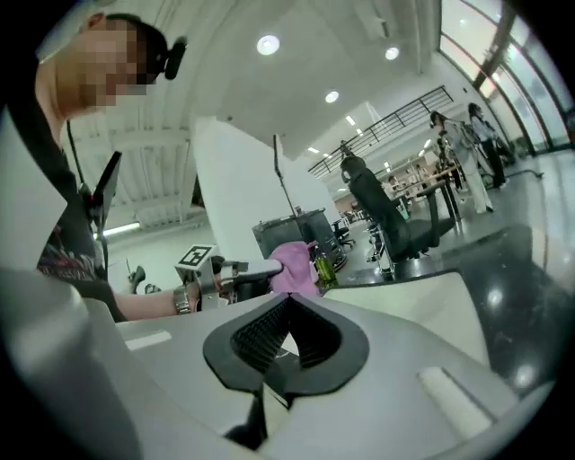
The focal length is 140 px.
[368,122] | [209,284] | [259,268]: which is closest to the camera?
[209,284]

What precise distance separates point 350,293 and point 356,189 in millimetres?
753

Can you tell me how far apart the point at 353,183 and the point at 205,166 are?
4.172 feet

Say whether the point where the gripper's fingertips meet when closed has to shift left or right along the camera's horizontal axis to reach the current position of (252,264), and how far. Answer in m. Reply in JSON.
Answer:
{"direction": "left", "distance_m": 0.053}

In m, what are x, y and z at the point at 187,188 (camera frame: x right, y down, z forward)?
(-1.962, -0.729, 2.222)

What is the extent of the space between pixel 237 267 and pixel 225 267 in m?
0.02

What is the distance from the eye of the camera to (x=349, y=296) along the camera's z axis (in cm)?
41.9

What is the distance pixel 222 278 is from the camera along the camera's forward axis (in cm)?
19.2

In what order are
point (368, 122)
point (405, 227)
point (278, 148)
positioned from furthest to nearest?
point (368, 122) > point (278, 148) > point (405, 227)

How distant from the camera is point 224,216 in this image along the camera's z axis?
1058mm

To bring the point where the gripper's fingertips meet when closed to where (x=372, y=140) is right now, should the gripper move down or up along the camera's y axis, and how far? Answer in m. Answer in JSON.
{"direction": "up", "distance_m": 3.396}

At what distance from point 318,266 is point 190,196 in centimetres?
306.3

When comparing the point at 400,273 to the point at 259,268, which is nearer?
the point at 259,268

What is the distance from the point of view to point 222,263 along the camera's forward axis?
21.2 cm

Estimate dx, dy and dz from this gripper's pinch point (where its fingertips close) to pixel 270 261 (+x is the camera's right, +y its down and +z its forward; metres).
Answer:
(-0.024, 0.009, 0.124)

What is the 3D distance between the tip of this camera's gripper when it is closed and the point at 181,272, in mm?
198

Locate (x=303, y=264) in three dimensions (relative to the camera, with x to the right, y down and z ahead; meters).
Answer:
(0.026, 0.070, 0.239)

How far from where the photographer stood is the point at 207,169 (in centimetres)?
108.0

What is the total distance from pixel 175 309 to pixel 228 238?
918 millimetres

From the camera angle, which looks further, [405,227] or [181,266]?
[405,227]

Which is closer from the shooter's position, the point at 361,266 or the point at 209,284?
the point at 209,284

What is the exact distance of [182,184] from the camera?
2064mm

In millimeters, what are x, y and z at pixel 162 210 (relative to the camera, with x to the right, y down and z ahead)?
(-3204, -386, 2692)

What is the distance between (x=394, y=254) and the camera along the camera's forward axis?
780 mm

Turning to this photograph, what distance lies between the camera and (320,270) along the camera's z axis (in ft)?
1.82

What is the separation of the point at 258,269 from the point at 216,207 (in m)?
1.02

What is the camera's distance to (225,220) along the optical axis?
105.8 cm
